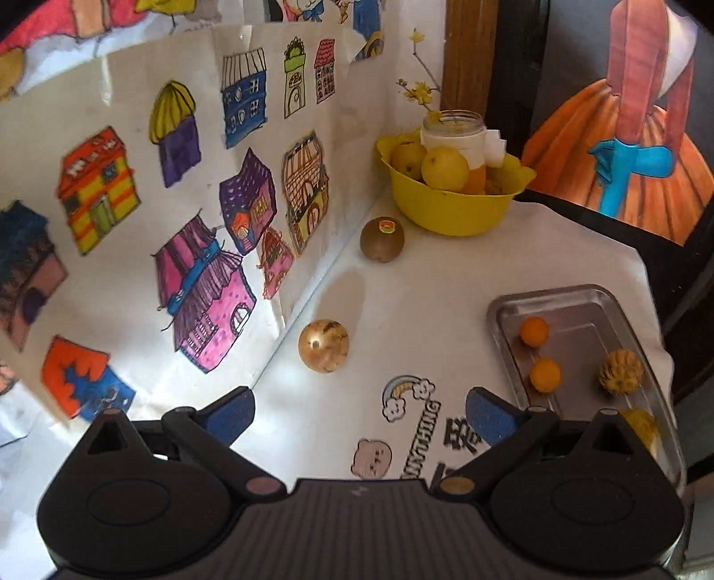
If each object's y is its pixel distance from the top edge of the image, which is nearer zero, the tan striped fruit seen at (323, 344) or the brown kiwi?
the brown kiwi
Suppose I flip the picture like a mirror. Where does the wrinkled fruit seen at (621, 377) land relative to the brown kiwi: left or right?
left
Turn the image a quarter turn anticlockwise: which of the brown kiwi or the tan striped fruit seen at (323, 344) is then nearer the right-hand edge?
the tan striped fruit
Is the wrinkled fruit seen at (621, 377) neither right of the centre nor in the exact middle of the photo?
no
Does the brown kiwi fail to be farther from the camera than the wrinkled fruit seen at (621, 377)?
no
Measured horizontally, which side edge of the photo is a longer distance from the metal tray seen at (575, 308): right or left?
left
